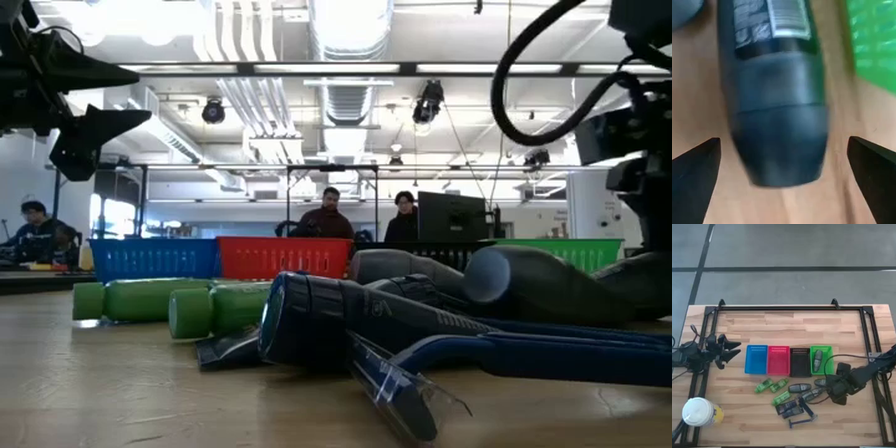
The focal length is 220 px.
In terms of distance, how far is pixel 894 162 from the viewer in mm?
78

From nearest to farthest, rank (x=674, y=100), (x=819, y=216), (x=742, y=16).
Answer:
(x=742, y=16) → (x=674, y=100) → (x=819, y=216)

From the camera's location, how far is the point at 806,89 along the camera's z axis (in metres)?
0.08

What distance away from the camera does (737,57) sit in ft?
0.26

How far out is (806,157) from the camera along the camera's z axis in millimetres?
85

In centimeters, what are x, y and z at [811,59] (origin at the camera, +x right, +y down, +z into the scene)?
(1.0, -2.0, 8.2)

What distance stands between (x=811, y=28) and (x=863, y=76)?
4.6 centimetres

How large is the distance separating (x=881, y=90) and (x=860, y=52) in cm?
3.4

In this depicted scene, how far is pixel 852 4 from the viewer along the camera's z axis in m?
0.11

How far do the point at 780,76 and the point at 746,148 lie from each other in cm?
3.0

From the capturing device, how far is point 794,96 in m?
0.08

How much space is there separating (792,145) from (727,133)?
4.8cm

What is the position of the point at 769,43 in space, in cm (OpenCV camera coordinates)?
(-0.5, -2.4, 7.6)

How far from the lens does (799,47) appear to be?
79 mm

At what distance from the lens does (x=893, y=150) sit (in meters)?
0.14

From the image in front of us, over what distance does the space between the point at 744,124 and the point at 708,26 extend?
5.7 cm

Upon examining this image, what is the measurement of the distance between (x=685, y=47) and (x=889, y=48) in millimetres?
90

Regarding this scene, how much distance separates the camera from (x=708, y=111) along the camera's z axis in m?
0.11

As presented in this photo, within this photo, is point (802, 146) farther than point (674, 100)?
No

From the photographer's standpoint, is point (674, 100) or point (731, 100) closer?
point (731, 100)

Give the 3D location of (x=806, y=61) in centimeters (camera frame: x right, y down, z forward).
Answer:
(0.8, -1.9, 8.1)

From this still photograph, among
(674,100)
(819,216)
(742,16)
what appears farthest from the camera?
(819,216)
